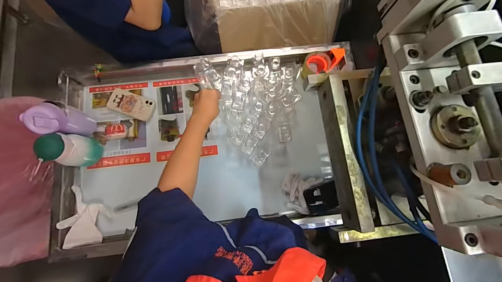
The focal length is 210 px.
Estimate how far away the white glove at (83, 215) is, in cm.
64.3
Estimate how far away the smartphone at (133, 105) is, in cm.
72.2
